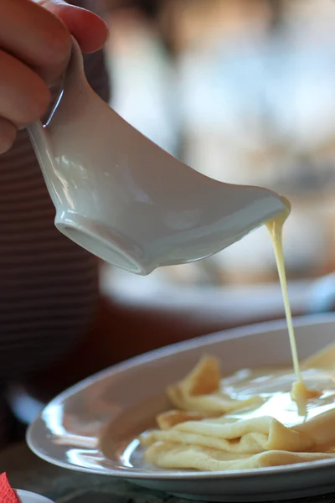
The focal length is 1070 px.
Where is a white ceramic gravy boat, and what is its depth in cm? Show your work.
Pixel: (135, 187)
Endpoints: (32, 127), (233, 242)
Span in the image = √((233 - 32)² + (242 - 127)²) = 232 px
Actual span ≈ 9.0 cm
Distance from the camera = focal length × actual span / span in the image = 1070 × 9.0 / 232 = 41.5 cm
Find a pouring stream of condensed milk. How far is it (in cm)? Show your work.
Pixel: (278, 250)
Endpoints: (283, 198), (303, 414)
Span in the image = √((303 - 283)² + (414 - 198)²) = 217 px
Actual span ≈ 9.5 cm
Distance from the camera = focal length × actual span / span in the image = 1070 × 9.5 / 217 = 46.8 cm
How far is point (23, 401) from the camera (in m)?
0.599
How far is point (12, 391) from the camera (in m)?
0.615
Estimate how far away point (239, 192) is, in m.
0.416
